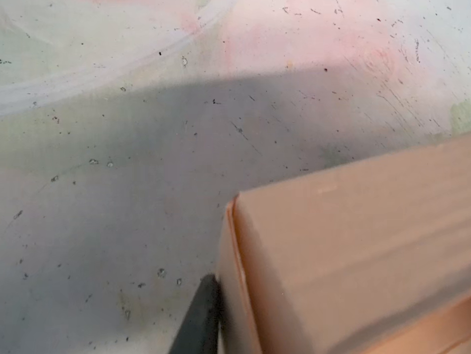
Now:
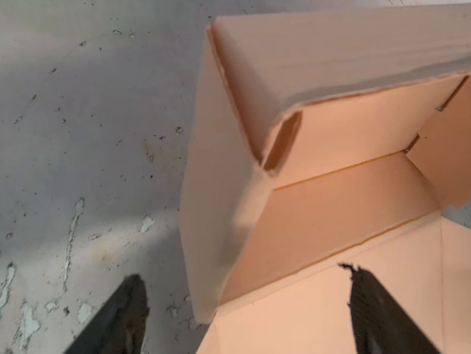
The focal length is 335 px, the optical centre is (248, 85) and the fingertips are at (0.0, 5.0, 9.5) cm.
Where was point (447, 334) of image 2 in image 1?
out of view
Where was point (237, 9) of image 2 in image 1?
[225, 123]
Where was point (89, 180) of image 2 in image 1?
[49, 351]
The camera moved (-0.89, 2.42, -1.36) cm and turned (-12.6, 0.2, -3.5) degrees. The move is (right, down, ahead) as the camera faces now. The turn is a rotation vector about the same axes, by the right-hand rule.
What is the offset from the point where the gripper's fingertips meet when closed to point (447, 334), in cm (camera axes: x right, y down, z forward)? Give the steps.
In image 1: out of view, so can't triangulate
Depth: about 22.4 cm
Right of the camera: about 13.4 cm
Down from the camera: about 15.5 cm
Offset = (right, down, depth) - fingertips = (13.4, 15.5, 22.4) - (0.0, 5.0, 9.5) = (13.4, 10.5, 12.9) cm
Between the fingers? no
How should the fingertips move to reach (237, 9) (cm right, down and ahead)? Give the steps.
In image 1: (225, 123)
Lens distortion: small, but non-square pixels can throw off triangulation
Depth: about 24.6 cm
Right of the camera: about -0.8 cm
Down from the camera: about -5.2 cm
Offset = (right, down, depth) - fingertips = (-0.8, -5.2, 24.6) - (0.0, 5.0, 9.5) = (-0.8, -10.2, 15.1) cm
Between the fingers? no
